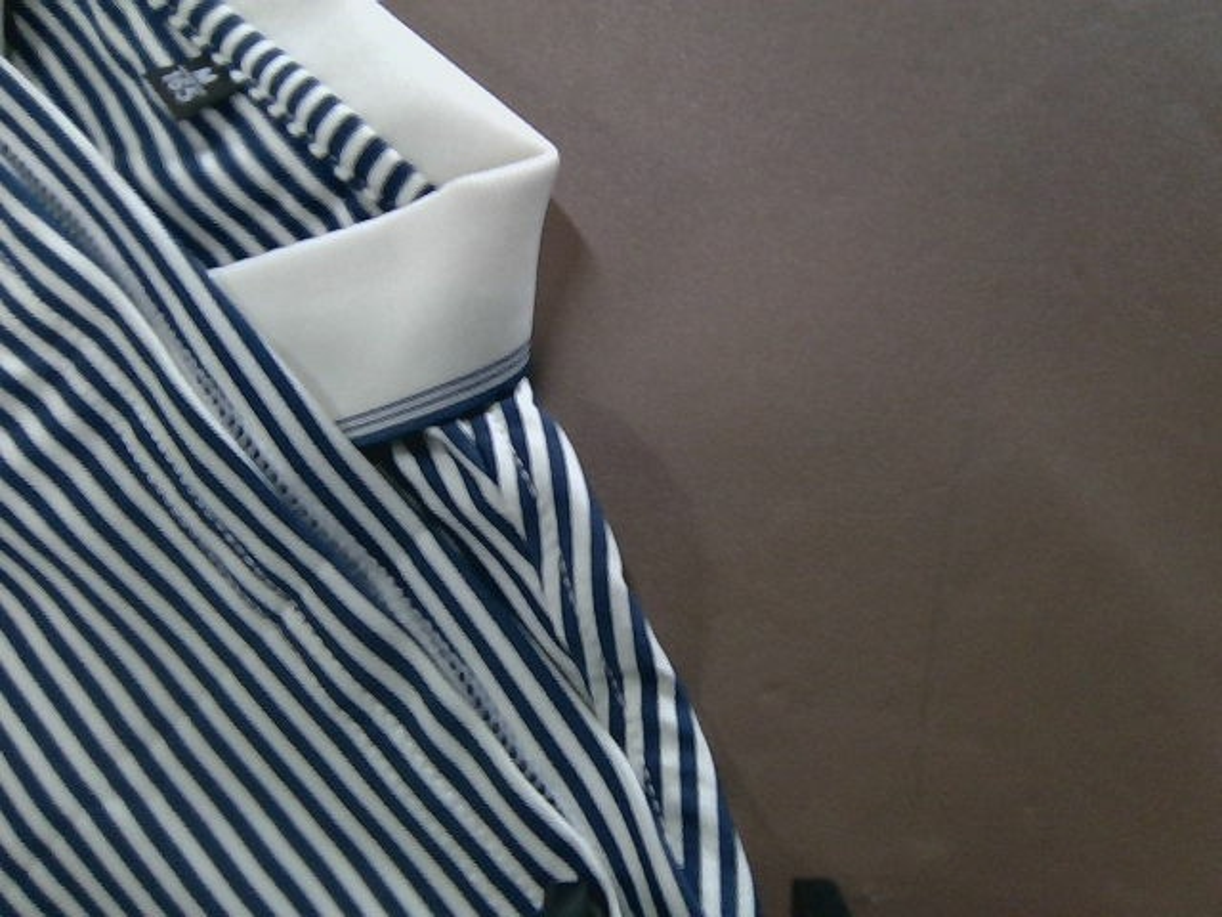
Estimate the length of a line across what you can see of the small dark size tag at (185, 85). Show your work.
Real size ≈ 1.4 cm
Edge pixels: (160, 98), (224, 68)
Apparent size = sqrt((224 - 160)^2 + (98 - 68)^2) = 71 px
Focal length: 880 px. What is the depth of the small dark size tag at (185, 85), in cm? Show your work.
Depth = focal length * real size / apparent size = 880 * 1.4 / 71 = 17.4 cm
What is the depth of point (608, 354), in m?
0.166
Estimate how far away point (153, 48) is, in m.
0.181
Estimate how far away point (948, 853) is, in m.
0.147
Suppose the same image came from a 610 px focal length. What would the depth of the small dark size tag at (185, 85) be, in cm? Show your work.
Depth = focal length * real size / apparent size = 610 * 1.4 / 71 = 12.0 cm
